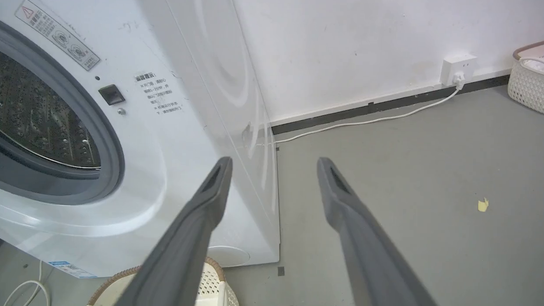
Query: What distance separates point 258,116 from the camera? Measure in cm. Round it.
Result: About 61 cm from the camera.
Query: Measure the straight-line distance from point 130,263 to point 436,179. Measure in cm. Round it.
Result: Around 83 cm, point to point.
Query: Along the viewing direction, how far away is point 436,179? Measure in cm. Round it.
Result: I'd estimate 58 cm.
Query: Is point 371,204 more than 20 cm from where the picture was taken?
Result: Yes
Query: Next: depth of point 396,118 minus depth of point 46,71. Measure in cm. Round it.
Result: Estimated 58 cm.
